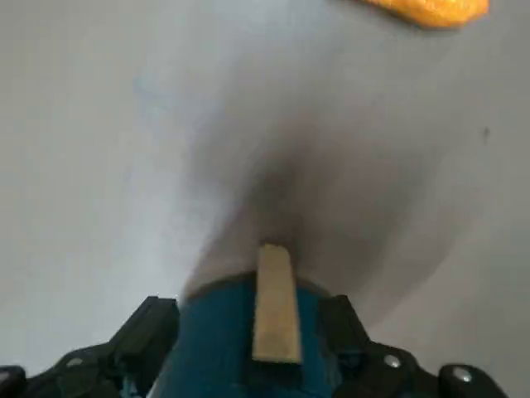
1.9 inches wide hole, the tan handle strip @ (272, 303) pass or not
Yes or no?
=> Yes.
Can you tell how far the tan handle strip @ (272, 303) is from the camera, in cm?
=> 26.8
